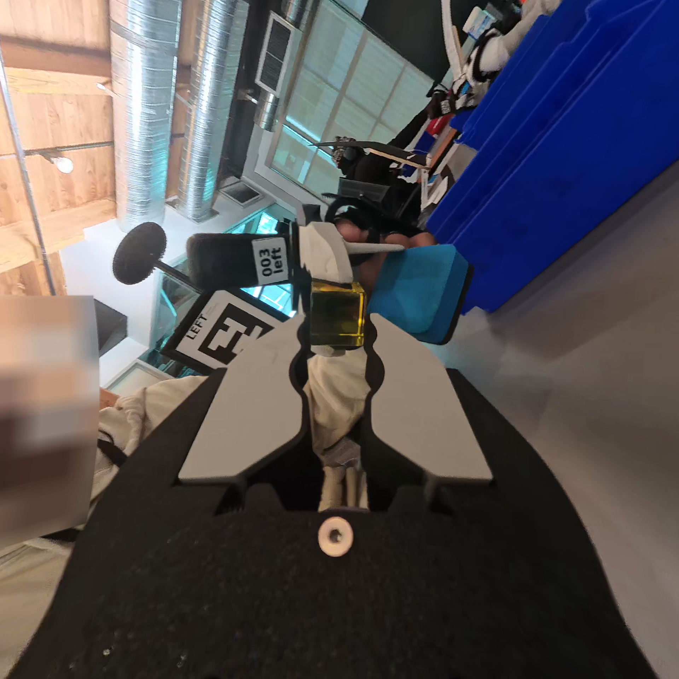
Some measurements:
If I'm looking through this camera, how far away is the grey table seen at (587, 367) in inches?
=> 8.3 in
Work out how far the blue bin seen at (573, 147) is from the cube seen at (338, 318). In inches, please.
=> 10.5 in
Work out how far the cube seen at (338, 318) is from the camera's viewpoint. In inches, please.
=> 5.2 in
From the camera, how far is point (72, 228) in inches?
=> 108.4 in
